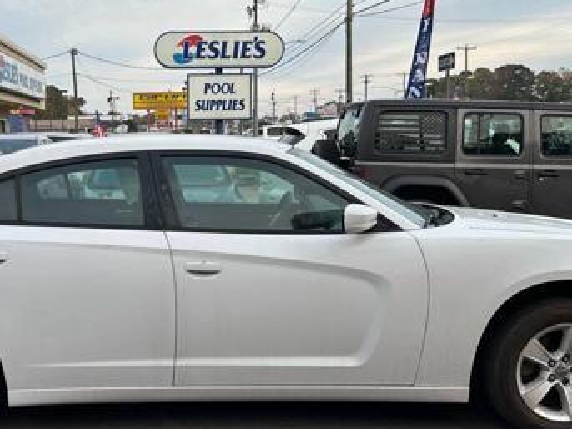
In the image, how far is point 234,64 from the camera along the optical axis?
12.0m

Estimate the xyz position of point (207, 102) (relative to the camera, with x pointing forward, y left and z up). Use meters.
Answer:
(12.05, 1.33, 1.89)

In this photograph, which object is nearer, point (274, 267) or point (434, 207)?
point (274, 267)

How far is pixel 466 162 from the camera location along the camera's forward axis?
7.76 meters

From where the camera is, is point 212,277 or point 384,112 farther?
point 384,112

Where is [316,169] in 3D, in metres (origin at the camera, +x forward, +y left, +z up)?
(3.86, -0.15, 0.24)

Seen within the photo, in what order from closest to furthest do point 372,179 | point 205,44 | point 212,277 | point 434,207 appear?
point 212,277, point 434,207, point 372,179, point 205,44

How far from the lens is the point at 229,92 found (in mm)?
12092

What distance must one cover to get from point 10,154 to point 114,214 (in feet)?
2.34

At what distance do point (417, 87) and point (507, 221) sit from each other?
612 inches

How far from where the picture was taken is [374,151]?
763cm

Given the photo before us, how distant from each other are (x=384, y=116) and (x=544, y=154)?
1.74 m

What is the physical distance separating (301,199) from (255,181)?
256 mm

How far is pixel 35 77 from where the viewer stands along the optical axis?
1646 inches

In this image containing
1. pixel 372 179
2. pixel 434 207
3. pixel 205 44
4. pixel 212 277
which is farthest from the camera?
pixel 205 44

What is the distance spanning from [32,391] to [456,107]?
5.60 meters

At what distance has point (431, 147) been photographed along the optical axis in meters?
7.72

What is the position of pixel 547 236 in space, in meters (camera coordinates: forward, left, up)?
(3.87, -1.33, -0.11)

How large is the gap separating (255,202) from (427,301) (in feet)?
3.28

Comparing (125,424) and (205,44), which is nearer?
(125,424)

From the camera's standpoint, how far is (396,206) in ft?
13.3

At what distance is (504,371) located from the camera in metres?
3.83

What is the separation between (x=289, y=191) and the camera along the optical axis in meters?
3.81
